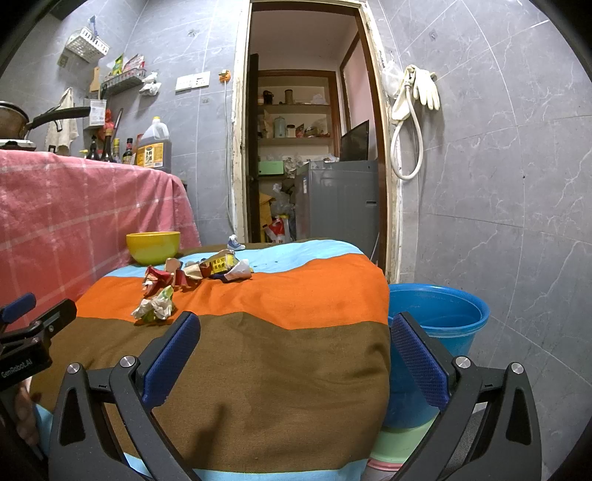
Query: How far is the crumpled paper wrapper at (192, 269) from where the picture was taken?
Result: The depth is 283 mm.
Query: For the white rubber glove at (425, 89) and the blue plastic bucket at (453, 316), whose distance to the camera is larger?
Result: I think the white rubber glove.
